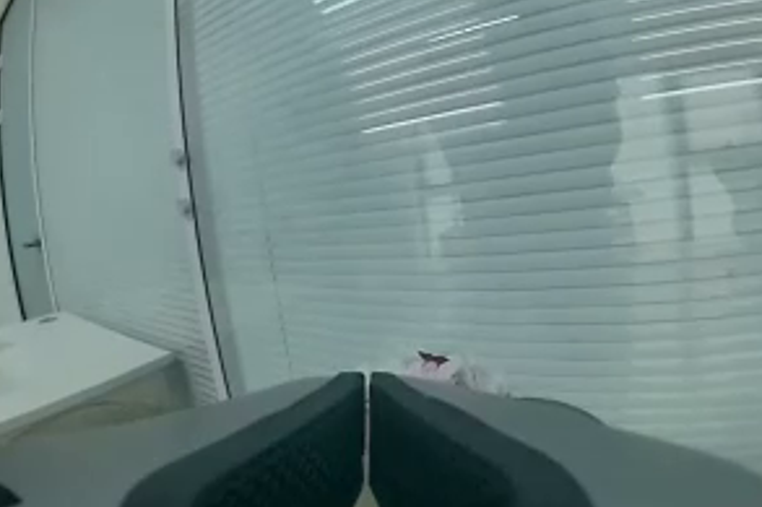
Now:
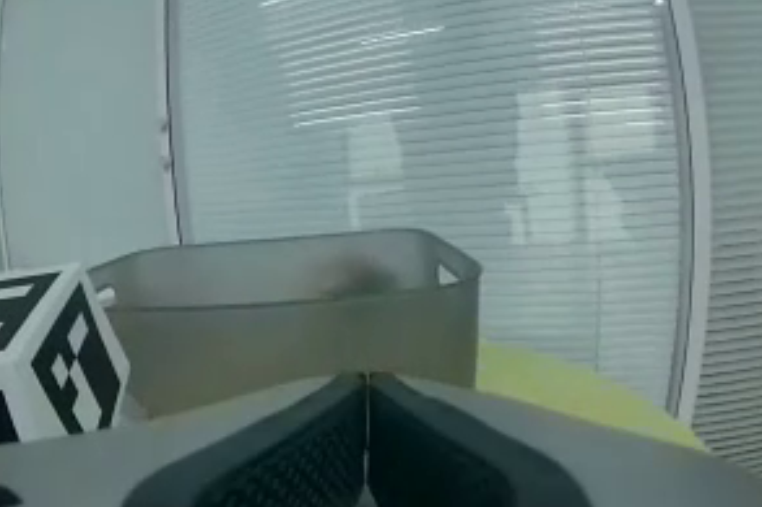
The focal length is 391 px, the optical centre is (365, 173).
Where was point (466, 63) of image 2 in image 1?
[607, 46]
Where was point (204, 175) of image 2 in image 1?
[233, 225]
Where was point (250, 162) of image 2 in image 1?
[288, 209]
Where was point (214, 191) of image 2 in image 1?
[246, 246]
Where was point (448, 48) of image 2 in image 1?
[574, 23]
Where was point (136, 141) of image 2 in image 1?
[157, 180]
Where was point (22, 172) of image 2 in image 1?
[59, 211]
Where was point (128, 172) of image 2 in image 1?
[152, 218]
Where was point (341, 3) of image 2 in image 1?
out of view
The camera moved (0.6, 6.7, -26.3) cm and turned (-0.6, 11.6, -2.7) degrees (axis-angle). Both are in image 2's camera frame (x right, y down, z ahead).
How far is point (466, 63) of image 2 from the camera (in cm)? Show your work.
Match in image 1: (607, 46)
Lens distortion: too large to triangulate
Depth: about 68.9 cm
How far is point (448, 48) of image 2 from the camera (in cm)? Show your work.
Match in image 1: (574, 23)
Lens distortion: too large to triangulate
Depth: about 69.7 cm
